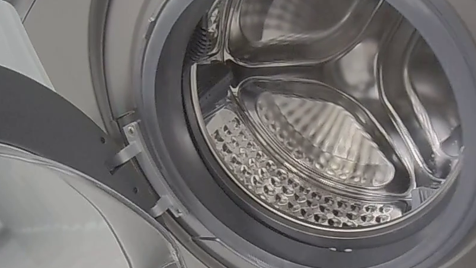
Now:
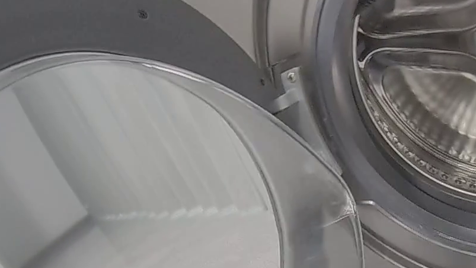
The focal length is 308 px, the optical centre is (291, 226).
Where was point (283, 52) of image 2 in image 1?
[124, 105]
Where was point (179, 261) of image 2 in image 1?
out of view
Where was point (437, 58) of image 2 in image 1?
[300, 87]
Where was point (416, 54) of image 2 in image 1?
[281, 82]
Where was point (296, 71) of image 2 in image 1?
[136, 125]
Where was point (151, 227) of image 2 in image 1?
[66, 240]
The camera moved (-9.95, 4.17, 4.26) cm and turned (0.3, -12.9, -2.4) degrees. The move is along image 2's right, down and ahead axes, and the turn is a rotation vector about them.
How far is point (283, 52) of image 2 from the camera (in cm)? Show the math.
In image 1: (124, 105)
Lens distortion: too large to triangulate
Depth by eye ≈ 28.9 cm
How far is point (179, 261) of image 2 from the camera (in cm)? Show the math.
In image 1: out of view, so can't triangulate
Depth by eye ≈ 133.4 cm
